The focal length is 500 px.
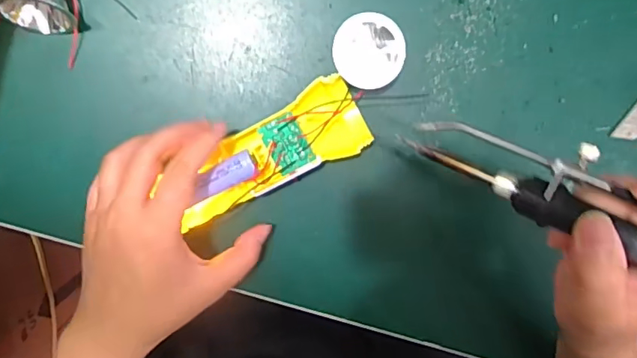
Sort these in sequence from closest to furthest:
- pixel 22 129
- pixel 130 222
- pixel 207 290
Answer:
1. pixel 130 222
2. pixel 207 290
3. pixel 22 129

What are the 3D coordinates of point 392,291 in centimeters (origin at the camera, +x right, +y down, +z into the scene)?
(5.3, 8.2, 36.4)

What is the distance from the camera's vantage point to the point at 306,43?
0.34 m

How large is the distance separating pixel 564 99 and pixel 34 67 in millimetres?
361

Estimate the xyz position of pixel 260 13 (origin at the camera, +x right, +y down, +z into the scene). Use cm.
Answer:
(-3.9, -11.2, 33.9)

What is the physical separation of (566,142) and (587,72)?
50 mm

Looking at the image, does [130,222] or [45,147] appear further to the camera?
[45,147]

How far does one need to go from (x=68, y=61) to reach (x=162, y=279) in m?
0.16

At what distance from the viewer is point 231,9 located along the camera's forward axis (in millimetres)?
338

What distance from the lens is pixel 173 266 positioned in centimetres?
29.2

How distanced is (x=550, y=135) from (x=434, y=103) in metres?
0.09

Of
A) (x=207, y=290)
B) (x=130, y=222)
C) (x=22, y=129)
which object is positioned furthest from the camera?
(x=22, y=129)

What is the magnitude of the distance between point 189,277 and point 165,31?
0.17 meters

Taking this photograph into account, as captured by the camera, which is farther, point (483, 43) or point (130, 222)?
point (483, 43)

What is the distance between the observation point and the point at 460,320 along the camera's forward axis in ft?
1.20

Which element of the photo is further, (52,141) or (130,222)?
(52,141)

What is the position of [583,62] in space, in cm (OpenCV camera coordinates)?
(18.4, -8.1, 34.9)

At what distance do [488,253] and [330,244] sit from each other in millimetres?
115

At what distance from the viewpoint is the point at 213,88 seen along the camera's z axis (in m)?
0.34

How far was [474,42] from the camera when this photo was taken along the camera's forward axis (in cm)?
34.6

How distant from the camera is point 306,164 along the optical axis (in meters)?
0.33

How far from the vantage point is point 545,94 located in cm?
35.2

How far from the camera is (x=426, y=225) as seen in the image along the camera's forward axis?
0.36 meters
